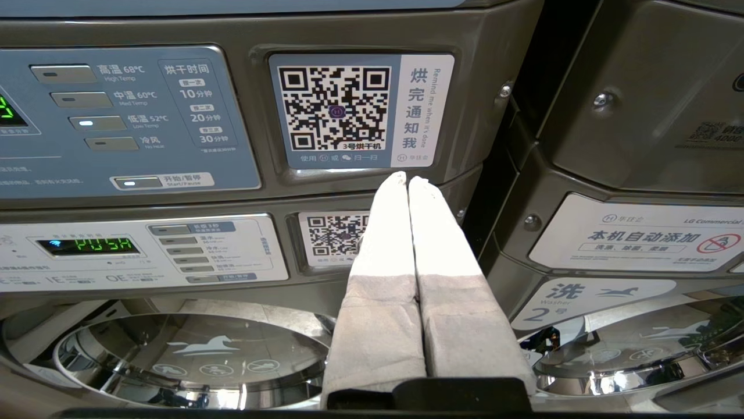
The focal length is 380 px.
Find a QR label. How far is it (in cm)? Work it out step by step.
Location: (337, 95)
Edges: (283, 108), (388, 108)
Span in the image = 388 - 283 = 105 px
True span ≈ 6.5 cm
Depth = focal length × true span / span in the image = 380 × 6.5 / 105 = 23.5 cm
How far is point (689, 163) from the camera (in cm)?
28.4
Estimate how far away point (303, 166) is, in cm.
26.7
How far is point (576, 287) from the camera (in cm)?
43.2
